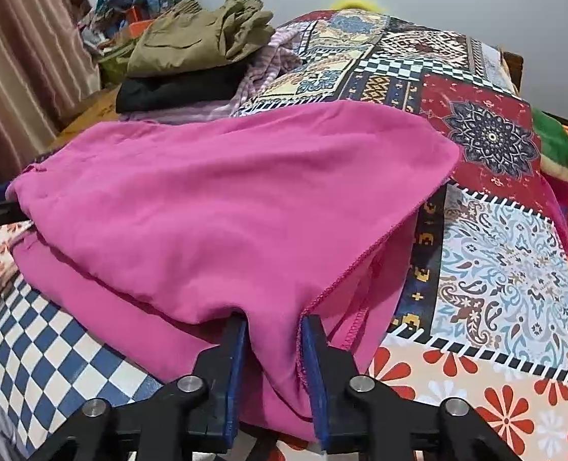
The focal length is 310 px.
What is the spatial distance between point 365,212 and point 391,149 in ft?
0.20

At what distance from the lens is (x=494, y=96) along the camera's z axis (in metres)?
0.32

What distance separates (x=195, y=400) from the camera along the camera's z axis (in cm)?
6.8

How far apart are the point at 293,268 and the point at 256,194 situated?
0.170ft

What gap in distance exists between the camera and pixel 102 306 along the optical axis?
13.7 centimetres

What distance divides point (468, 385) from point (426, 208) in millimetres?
146

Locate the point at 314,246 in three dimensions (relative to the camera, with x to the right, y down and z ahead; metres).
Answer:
(0.014, 0.007, 0.147)

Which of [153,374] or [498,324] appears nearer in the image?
[153,374]

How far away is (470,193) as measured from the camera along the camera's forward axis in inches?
9.63

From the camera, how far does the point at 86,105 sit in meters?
1.18

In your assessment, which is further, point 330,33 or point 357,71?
point 330,33

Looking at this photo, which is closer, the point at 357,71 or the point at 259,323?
the point at 259,323

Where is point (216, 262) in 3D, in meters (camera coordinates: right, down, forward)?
(-0.029, 0.014, 0.133)

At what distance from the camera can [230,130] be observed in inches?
9.44

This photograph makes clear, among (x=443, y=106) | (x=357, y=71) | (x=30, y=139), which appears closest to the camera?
(x=443, y=106)

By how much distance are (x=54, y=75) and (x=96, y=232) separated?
1.92 metres

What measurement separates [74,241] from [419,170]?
21.2cm

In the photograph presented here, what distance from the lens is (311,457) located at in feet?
0.34

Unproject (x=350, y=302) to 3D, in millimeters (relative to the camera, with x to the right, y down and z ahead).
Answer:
(33, 35, 148)

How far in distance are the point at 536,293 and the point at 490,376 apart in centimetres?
7.8

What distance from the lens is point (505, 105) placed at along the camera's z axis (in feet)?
1.01

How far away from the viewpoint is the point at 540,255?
18.7 cm

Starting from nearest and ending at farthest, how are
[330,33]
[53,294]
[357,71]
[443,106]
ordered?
[53,294]
[443,106]
[357,71]
[330,33]
